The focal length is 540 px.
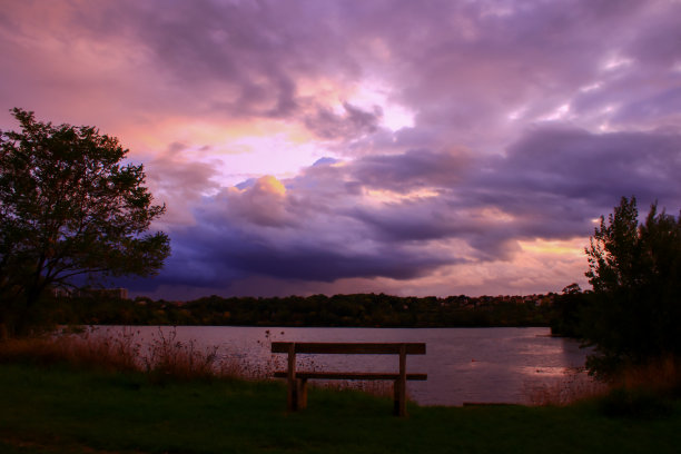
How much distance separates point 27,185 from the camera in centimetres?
2130

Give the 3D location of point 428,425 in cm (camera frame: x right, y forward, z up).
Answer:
(138, 845, -309)

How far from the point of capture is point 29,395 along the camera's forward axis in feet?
34.7

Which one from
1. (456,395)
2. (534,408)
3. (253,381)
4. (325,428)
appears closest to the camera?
(325,428)

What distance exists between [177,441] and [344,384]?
8.02 m

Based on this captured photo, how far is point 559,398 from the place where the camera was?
12625 mm

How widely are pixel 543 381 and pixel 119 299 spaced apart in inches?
1189

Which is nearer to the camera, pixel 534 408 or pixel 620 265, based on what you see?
pixel 534 408

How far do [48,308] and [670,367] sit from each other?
22259 mm

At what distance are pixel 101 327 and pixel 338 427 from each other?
56.5 ft

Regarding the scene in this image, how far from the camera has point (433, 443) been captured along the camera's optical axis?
726cm

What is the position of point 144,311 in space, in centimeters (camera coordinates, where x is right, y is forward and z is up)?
(-897, 2477, -384)

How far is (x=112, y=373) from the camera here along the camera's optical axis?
13570mm

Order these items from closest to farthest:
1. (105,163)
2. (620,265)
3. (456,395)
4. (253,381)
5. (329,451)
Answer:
(329,451) → (253,381) → (620,265) → (105,163) → (456,395)

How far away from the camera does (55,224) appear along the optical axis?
21141 millimetres

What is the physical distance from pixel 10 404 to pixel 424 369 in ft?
122

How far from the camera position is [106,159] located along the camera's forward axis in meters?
22.7

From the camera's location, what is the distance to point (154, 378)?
1241cm

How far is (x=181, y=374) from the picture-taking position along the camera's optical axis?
41.2 feet

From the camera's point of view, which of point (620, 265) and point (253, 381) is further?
point (620, 265)

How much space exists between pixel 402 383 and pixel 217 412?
3.25m

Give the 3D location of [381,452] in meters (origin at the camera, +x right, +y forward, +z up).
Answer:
(0.50, 6.66, -2.77)
